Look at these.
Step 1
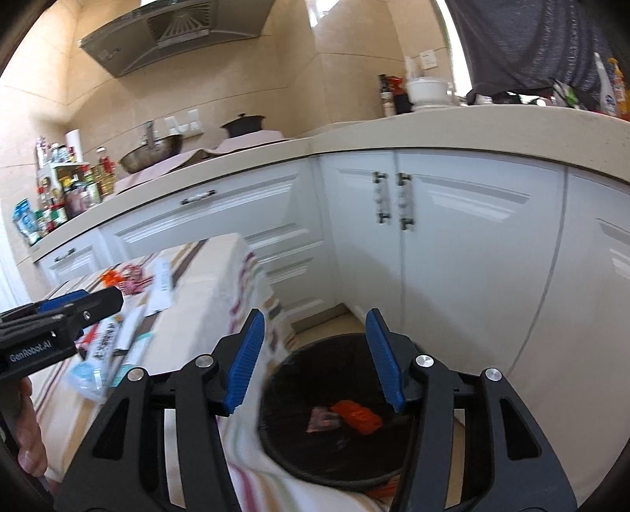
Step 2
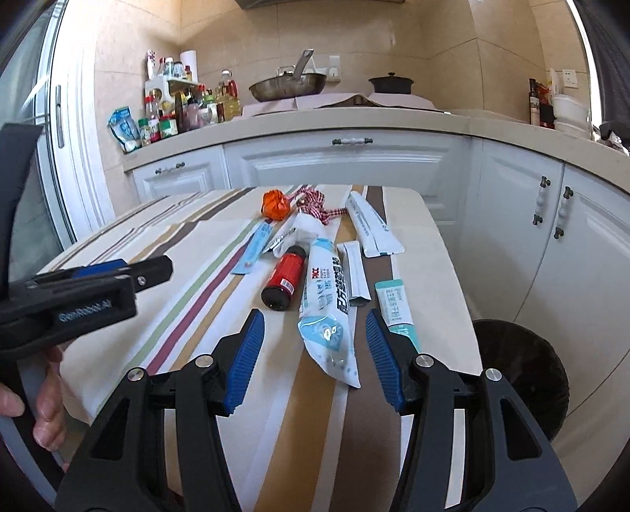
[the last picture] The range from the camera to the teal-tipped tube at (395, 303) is 0.169 m.
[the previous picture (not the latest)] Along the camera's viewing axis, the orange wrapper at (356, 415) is 0.351 m out.
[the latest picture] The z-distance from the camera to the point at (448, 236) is 0.819 m.
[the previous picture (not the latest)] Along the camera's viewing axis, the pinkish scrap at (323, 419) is 0.369 m out.
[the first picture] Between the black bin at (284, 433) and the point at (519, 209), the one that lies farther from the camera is the black bin at (284, 433).
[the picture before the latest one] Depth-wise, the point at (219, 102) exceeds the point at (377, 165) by 0.528 m.
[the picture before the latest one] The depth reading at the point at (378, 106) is 0.868 m.
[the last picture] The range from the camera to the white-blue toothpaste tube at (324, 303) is 0.153 m.
